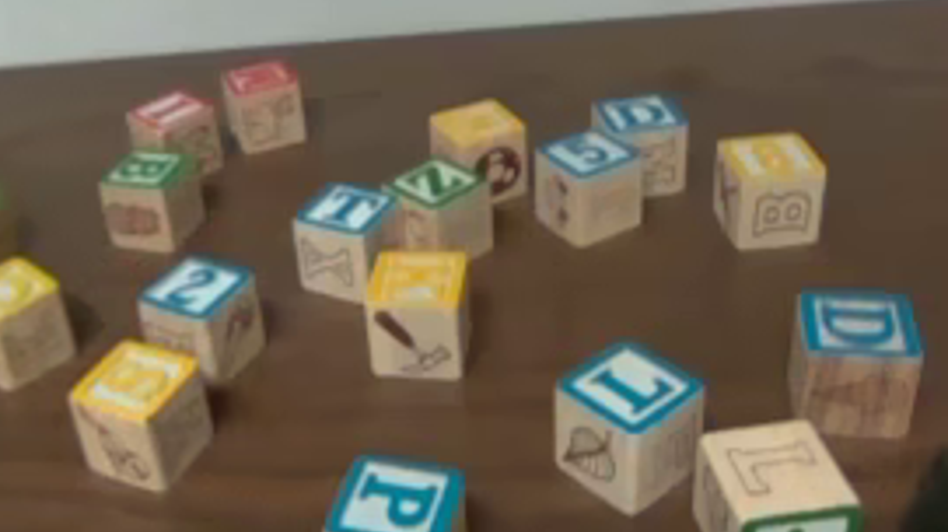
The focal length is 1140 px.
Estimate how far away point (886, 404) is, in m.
0.322
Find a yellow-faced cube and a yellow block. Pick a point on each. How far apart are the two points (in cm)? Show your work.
Yellow-faced cube: at (134, 400), depth ≈ 33.6 cm
Yellow block: at (414, 274), depth ≈ 37.0 cm
Offset across the image ≈ 9.3 cm
Depth offset = 37.0 − 33.6 = 3.4 cm
Straight-line distance = √(offset across the image² + depth offset²) = √(9.3² + 3.4²) = 9.9 cm
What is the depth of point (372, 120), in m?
0.542
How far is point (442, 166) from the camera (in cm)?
42.9
